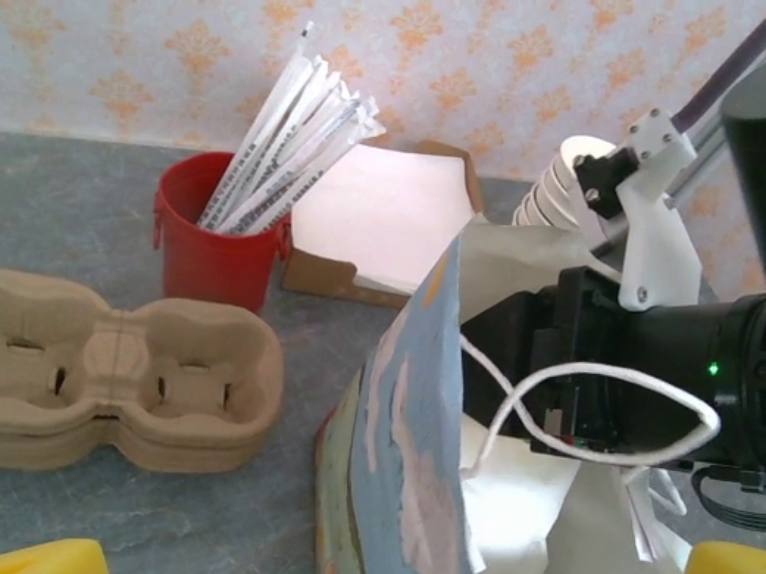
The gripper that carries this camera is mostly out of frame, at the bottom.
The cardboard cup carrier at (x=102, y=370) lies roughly 0.311 m from the fingertips.
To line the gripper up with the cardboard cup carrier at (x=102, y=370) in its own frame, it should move 0.178 m left and 0.089 m down.
